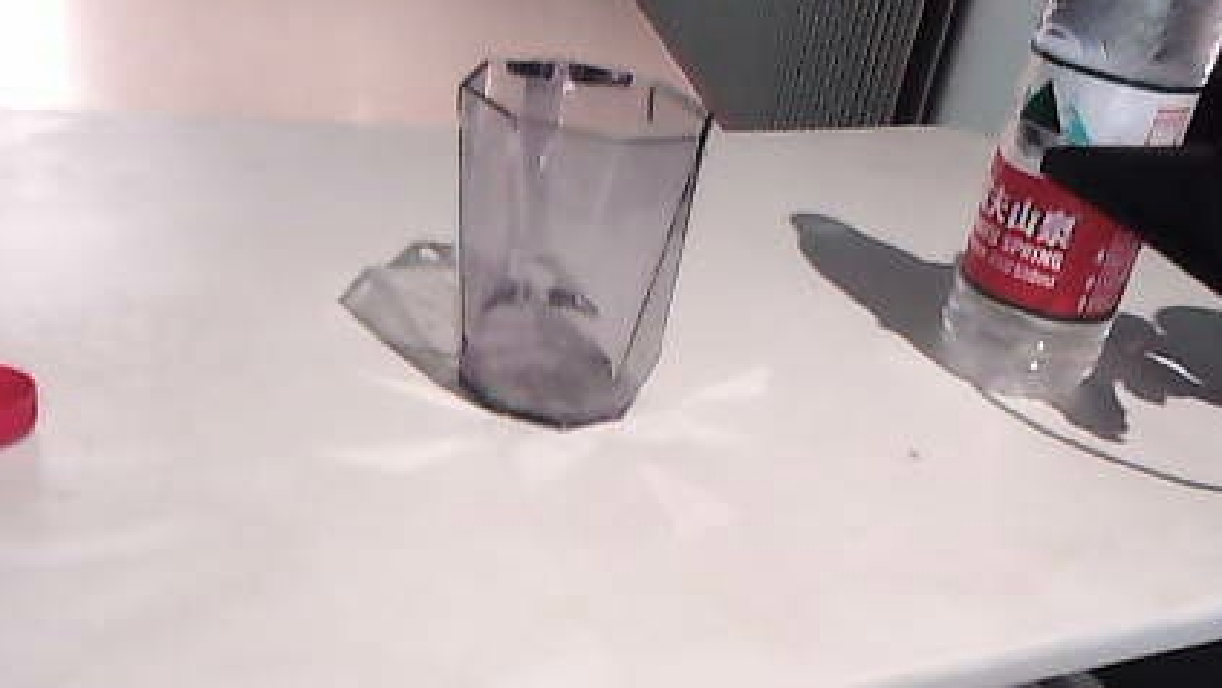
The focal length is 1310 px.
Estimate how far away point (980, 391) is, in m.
0.532
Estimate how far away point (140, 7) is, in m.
3.366
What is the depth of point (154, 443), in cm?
39.5
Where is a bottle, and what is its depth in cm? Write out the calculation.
Position in the image: (1139, 4)
Endpoints: (1033, 57), (1192, 112)
Size in the image = sqrt((1192 - 1033)^2 + (112 - 57)^2) = 168 px
Physical size ≈ 6.0 cm
Distance = focal length * physical size / size in the image = 1310 * 6.0 / 168 = 46.8 cm
